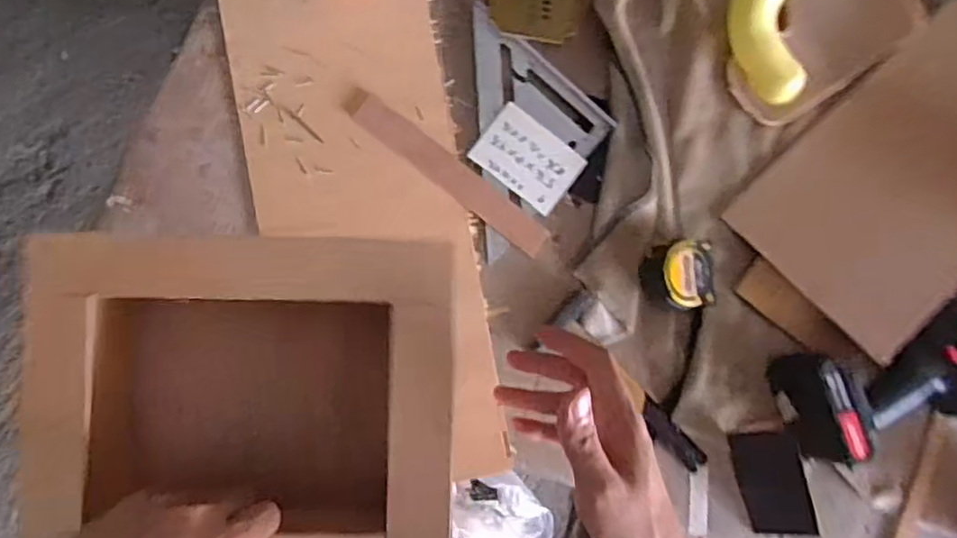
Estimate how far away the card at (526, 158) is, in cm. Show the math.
Edge pixels: (487, 127), (568, 190)
Actual size ≈ 10.0 cm
Size in pixels = √((568 - 487)² + (190 - 127)²) = 103 px
Focal length ≈ 660 px
Distance = focal length · actual size / size in pixels = 660 · 10.0 / 103 = 64.1 cm
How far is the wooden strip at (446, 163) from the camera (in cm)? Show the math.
Edge pixels: (348, 94), (552, 254)
Actual size ≈ 24.9 cm
Size in pixels = √((552 - 348)² + (254 - 94)²) = 259 px
Distance = focal length · actual size / size in pixels = 660 · 24.9 / 259 = 63.5 cm
